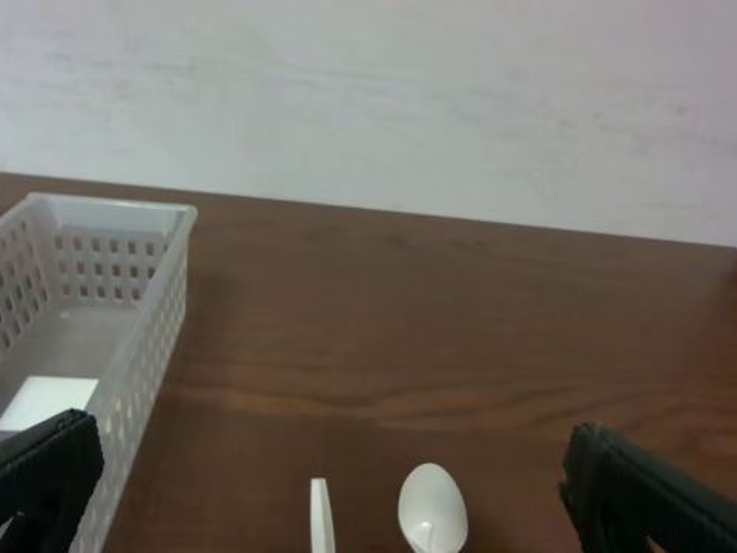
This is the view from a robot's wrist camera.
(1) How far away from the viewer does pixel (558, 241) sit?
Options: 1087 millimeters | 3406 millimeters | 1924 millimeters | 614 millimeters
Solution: 614 millimeters
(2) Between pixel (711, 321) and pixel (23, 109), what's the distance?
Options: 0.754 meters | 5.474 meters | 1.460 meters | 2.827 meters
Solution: 0.754 meters
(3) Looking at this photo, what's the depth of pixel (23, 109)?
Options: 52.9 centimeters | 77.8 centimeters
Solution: 52.9 centimeters
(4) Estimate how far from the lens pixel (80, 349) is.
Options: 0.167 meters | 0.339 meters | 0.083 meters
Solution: 0.339 meters
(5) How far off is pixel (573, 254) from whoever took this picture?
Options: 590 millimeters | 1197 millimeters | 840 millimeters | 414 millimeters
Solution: 590 millimeters
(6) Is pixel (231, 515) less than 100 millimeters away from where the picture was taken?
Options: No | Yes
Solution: No
